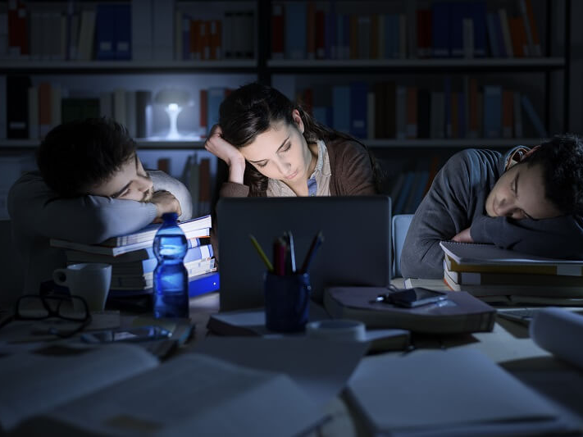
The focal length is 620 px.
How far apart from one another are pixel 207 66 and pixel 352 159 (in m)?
1.36

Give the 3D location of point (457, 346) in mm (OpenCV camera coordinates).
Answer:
(225, 173, 835)

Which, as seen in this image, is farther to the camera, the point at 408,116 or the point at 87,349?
the point at 408,116

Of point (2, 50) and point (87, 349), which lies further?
point (2, 50)

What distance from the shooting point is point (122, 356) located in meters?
0.68

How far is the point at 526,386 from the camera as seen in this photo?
0.65m

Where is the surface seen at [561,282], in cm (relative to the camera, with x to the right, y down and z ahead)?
(47, 11, 108)

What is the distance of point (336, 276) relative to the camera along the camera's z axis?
3.36 ft

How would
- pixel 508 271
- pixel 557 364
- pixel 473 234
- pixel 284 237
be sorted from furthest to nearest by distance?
1. pixel 473 234
2. pixel 508 271
3. pixel 284 237
4. pixel 557 364

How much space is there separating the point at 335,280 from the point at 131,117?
2468 millimetres

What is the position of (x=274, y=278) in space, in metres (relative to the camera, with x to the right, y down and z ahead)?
(-0.02, 0.08, 0.87)

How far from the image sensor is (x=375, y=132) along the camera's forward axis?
312 cm

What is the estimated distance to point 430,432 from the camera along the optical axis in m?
0.54

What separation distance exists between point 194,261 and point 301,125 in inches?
38.1

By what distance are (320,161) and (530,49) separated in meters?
1.57

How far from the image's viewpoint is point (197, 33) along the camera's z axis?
314cm

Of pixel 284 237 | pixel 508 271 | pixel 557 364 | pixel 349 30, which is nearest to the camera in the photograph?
pixel 557 364

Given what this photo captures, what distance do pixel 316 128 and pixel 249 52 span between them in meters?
1.16

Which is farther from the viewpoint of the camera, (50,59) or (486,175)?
(50,59)

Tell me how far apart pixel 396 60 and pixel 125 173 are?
2.10 m

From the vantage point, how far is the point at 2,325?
0.91 m

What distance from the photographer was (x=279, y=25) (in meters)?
3.10

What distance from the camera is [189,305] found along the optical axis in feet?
3.52
